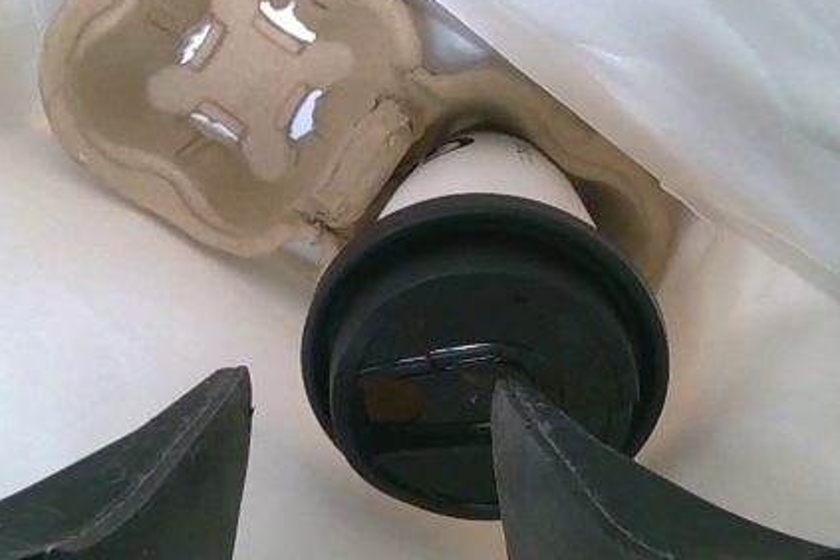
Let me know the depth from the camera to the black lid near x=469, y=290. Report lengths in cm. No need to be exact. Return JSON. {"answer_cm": 18}
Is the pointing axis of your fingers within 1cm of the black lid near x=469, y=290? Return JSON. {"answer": false}
